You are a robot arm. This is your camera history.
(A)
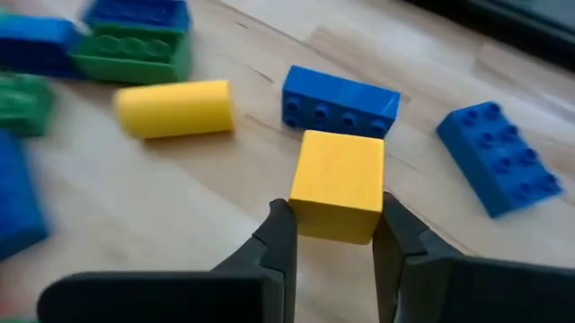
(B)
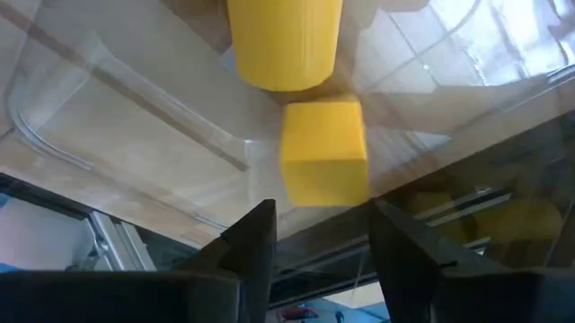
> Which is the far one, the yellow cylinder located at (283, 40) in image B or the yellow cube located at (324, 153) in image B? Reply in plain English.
the yellow cube
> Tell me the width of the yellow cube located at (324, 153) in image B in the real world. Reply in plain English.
I'd put it at 3.0 cm.
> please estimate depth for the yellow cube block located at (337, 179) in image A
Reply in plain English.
Approximately 9.7 cm.
